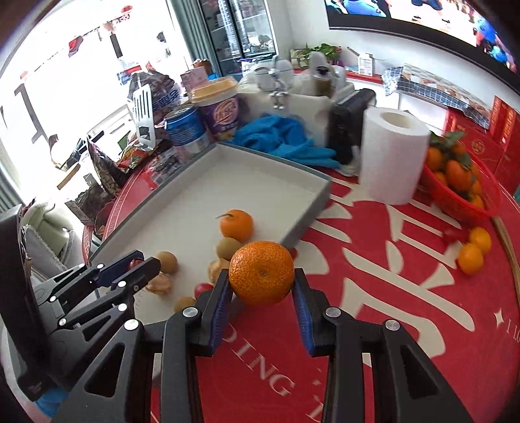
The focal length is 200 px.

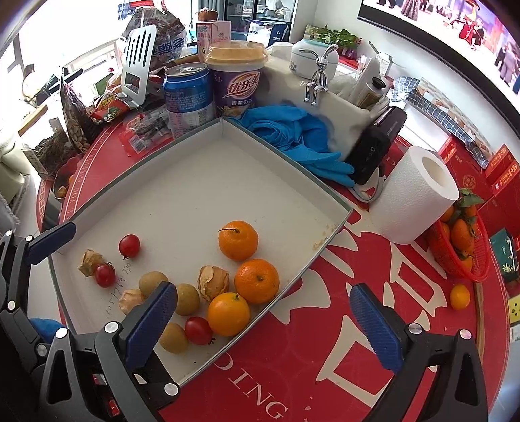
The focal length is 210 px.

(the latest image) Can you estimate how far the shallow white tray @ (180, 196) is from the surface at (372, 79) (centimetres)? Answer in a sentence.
Measured point to point, the surface at (372, 79) and the shallow white tray @ (180, 196) are 25.7 centimeters apart.

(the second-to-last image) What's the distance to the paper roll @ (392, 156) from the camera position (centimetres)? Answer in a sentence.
Along the camera's viewing axis, the paper roll @ (392, 156) is 16.9 centimeters out.

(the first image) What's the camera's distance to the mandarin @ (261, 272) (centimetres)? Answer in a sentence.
The camera is separated from the mandarin @ (261, 272) by 10.1 centimeters.

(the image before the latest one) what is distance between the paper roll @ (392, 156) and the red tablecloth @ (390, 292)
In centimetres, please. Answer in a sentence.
Measured point to point, the paper roll @ (392, 156) and the red tablecloth @ (390, 292) are 13.6 centimeters apart.

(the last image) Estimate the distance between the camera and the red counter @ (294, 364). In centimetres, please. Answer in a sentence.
Seen from the camera, the red counter @ (294, 364) lies at a depth of 14.4 centimeters.

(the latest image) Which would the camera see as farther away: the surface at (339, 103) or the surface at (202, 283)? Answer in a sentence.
Between the surface at (339, 103) and the surface at (202, 283), the greater distance from the camera belongs to the surface at (339, 103).

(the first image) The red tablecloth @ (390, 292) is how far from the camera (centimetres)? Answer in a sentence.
Seen from the camera, the red tablecloth @ (390, 292) lies at a depth of 15.2 centimeters.

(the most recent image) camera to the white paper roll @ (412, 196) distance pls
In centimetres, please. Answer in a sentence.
Seen from the camera, the white paper roll @ (412, 196) lies at a depth of 16.9 centimeters.

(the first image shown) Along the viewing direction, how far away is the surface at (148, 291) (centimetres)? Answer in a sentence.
The picture puts the surface at (148, 291) at a depth of 18.2 centimeters.

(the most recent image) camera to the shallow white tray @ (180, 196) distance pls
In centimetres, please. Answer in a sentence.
Along the camera's viewing axis, the shallow white tray @ (180, 196) is 22.6 centimeters out.

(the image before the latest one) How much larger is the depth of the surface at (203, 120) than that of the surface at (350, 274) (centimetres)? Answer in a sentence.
Subtracting the depth of the surface at (350, 274) from that of the surface at (203, 120) gives 11.1 centimeters.

